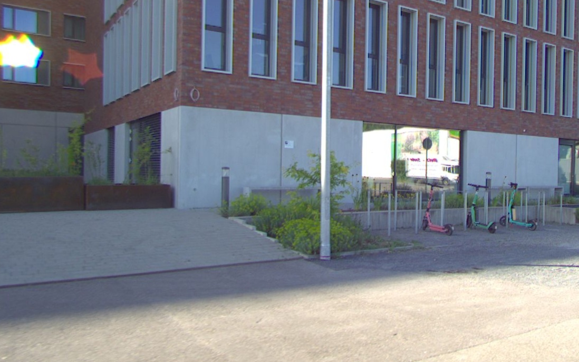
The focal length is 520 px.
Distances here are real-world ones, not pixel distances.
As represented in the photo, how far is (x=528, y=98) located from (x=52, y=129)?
2841cm

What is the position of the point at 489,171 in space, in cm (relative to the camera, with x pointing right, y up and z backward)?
(775, 37, -1961)

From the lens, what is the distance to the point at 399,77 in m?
18.8

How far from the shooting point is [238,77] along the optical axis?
48.0 feet

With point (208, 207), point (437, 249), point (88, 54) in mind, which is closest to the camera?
point (437, 249)

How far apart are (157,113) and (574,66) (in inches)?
703

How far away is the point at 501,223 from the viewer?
579 inches

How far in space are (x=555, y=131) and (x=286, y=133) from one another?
13151mm

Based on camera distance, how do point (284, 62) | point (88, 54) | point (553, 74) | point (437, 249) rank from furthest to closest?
point (88, 54) → point (553, 74) → point (284, 62) → point (437, 249)

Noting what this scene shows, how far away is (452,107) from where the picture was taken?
18580 mm

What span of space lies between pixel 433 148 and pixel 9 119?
1031 inches

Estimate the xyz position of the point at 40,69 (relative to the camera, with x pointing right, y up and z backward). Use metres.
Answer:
(-15.39, 6.72, -34.53)

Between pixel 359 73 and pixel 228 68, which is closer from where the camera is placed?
pixel 228 68

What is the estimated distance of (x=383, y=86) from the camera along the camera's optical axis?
56.2ft

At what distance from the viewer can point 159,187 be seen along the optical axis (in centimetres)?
1409

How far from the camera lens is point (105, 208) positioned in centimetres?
1353

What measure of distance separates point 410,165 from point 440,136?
82.7 inches

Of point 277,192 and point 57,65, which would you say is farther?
point 57,65

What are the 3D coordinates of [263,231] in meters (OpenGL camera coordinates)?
(-0.48, -0.93, -10.23)

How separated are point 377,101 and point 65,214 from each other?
9.66 m

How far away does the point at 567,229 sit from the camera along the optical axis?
13.5 m

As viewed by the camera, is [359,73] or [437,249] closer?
[437,249]

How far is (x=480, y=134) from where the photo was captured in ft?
63.4
